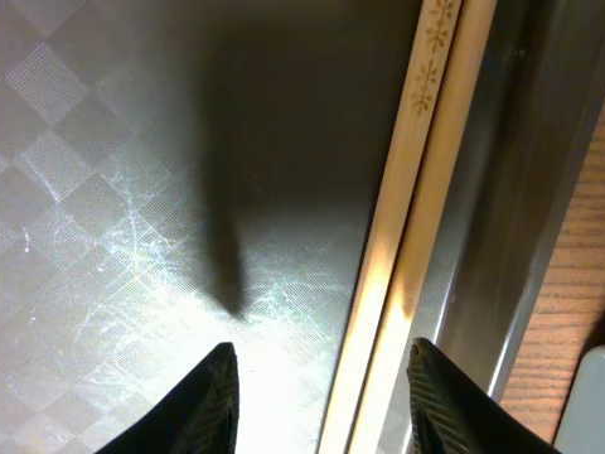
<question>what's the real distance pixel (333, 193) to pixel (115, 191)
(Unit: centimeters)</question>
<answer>5.2 centimeters</answer>
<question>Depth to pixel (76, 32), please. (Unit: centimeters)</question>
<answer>8.7 centimeters</answer>
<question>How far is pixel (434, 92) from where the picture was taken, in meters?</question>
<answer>0.093 meters</answer>
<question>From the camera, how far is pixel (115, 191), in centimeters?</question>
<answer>9.9 centimeters</answer>
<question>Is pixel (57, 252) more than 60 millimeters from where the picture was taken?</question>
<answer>yes</answer>
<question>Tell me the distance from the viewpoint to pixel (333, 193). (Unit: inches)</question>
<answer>4.0 inches</answer>
